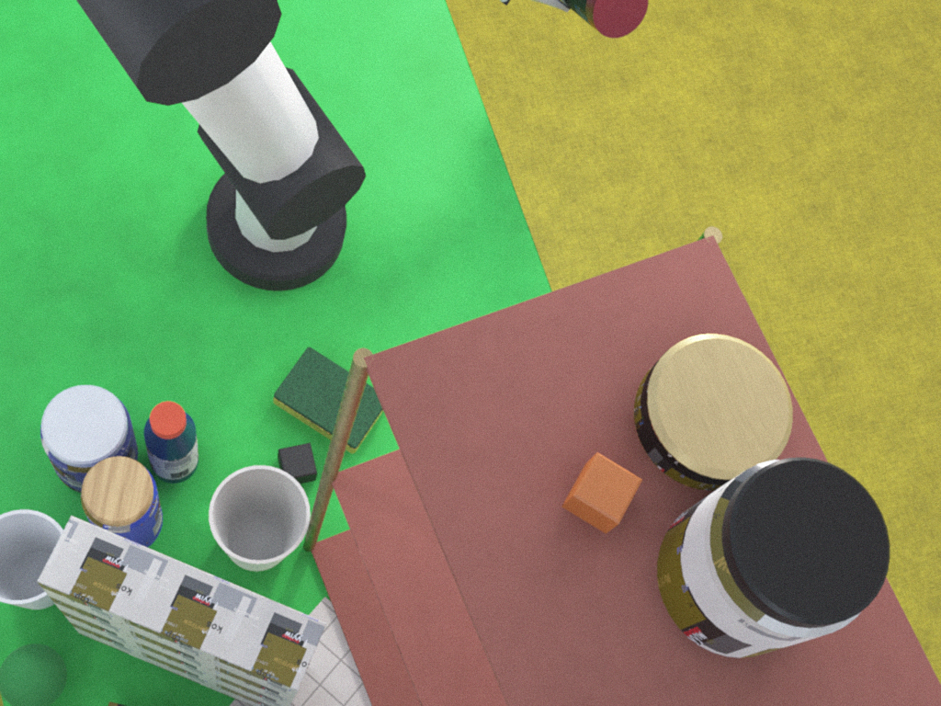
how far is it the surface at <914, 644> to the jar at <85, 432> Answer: 2.3 feet.
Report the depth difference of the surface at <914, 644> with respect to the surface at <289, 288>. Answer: -1.9 feet.
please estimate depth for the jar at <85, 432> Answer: 3.7 feet.
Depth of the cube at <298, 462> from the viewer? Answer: 4.1 feet.
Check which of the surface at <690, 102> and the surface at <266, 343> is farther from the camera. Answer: The surface at <690, 102>.
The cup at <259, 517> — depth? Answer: 4.1 feet.
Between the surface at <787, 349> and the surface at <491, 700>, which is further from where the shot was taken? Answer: The surface at <787, 349>.
